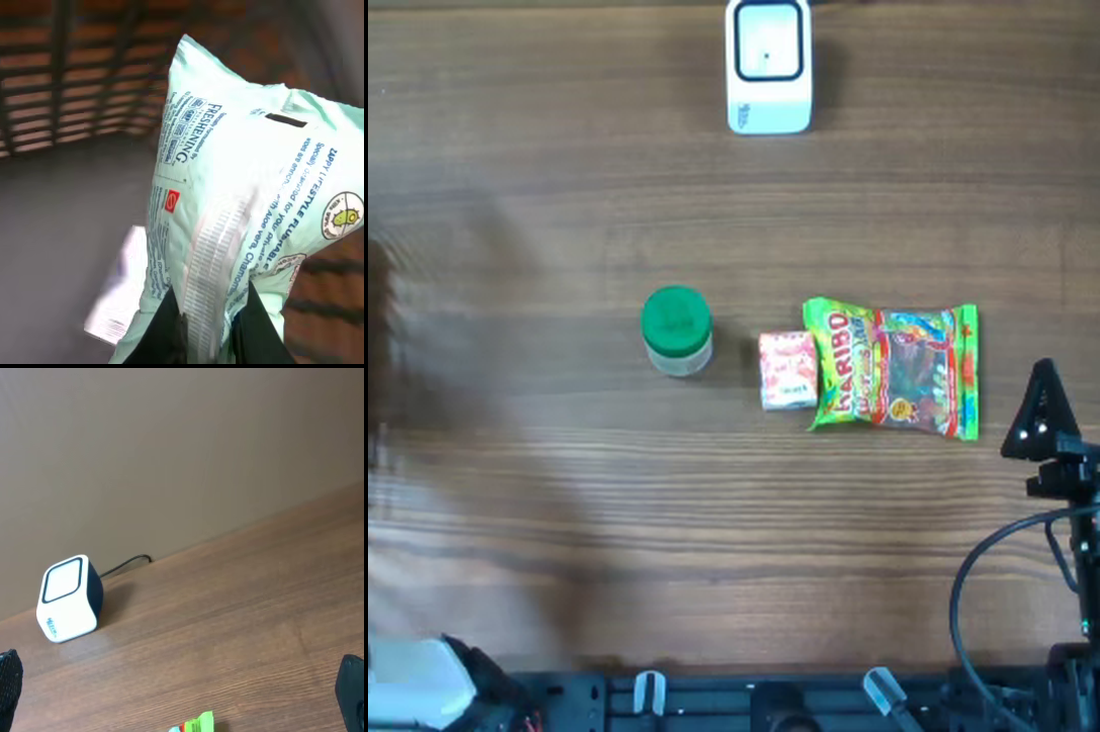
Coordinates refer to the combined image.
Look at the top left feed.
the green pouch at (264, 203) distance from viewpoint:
77 mm
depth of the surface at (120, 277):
321 mm
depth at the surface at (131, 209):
354 mm
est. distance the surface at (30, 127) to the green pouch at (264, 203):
243 mm
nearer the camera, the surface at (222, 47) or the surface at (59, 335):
the surface at (222, 47)
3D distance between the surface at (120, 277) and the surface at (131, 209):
71 mm
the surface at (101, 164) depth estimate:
349 mm
